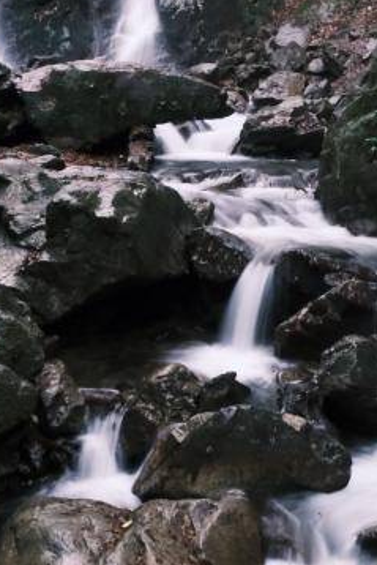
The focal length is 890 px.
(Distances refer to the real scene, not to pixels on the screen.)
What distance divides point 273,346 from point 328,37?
29.0 ft

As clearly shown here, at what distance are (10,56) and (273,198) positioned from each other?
8.32 m

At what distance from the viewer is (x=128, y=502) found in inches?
223

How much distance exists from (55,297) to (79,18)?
10985mm

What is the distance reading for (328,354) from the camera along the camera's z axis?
21.7 ft

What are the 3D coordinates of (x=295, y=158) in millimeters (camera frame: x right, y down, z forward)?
(1400, -1616, 11500)

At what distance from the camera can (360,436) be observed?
630 centimetres

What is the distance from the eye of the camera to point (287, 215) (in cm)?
926

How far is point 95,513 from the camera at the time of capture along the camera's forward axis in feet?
16.2

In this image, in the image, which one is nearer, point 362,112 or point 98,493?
point 98,493

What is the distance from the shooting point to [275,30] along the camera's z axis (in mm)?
15940

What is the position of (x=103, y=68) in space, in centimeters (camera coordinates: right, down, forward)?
(-104, -264, 1097)

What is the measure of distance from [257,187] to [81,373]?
3848 millimetres

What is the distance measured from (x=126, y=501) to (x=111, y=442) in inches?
24.3

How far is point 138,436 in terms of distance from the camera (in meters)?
6.06

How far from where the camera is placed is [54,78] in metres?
10.5

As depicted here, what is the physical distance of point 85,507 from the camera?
4.97m

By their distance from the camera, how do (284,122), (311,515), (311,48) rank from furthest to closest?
(311,48), (284,122), (311,515)

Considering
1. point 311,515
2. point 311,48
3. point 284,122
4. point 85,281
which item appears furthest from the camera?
point 311,48

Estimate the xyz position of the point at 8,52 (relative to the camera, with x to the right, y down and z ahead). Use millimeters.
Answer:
(-3234, -4158, 16176)

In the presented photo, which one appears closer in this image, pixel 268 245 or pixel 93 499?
pixel 93 499

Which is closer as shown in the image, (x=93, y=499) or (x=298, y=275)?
(x=93, y=499)

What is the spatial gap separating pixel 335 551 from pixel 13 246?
3.94m
